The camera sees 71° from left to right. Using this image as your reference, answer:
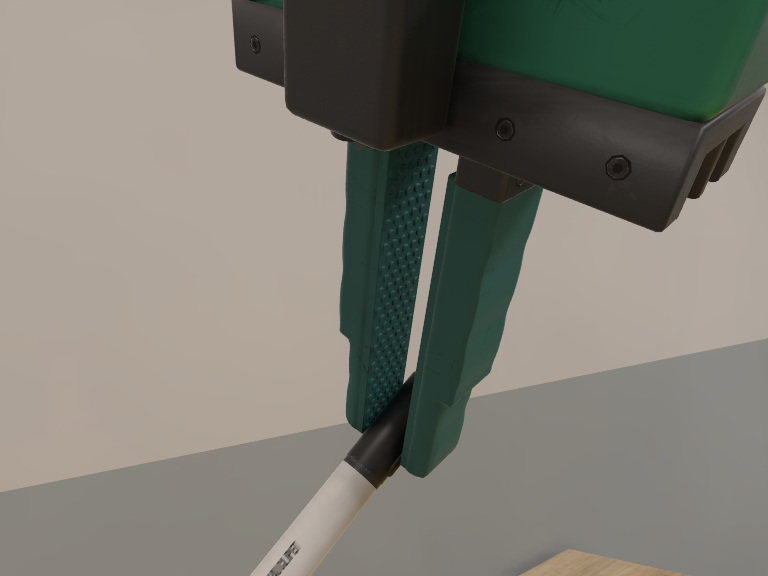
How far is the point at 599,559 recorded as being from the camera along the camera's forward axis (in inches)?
24.47

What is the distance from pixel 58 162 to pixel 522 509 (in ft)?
1.99

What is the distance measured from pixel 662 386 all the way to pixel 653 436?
0.312 feet

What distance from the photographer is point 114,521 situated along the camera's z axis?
0.39 m

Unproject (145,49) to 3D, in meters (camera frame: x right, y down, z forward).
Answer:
(-0.210, -0.210, 0.474)

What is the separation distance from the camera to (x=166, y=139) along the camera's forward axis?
0.47 meters

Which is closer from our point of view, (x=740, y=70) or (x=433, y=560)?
(x=740, y=70)

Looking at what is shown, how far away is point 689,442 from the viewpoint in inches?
37.05

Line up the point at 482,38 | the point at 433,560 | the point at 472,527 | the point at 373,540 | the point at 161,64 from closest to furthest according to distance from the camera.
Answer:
the point at 482,38 < the point at 161,64 < the point at 373,540 < the point at 433,560 < the point at 472,527

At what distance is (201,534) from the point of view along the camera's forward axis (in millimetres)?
429

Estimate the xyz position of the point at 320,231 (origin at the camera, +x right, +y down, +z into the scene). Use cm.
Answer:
(-6.5, -5.8, 55.1)

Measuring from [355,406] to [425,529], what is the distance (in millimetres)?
411

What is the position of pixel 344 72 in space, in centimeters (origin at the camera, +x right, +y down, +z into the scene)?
(-0.8, -4.2, 10.4)

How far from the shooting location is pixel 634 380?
2.849ft

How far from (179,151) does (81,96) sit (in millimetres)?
83

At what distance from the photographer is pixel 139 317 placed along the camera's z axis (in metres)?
0.43

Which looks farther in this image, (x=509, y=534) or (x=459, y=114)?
(x=509, y=534)

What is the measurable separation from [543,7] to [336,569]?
1.666 feet

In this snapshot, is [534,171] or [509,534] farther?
[509,534]

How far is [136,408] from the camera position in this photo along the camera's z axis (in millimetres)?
417

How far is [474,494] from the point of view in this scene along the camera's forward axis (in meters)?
0.61

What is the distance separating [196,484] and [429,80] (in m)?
0.41

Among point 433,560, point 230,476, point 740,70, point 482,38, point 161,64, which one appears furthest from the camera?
point 433,560
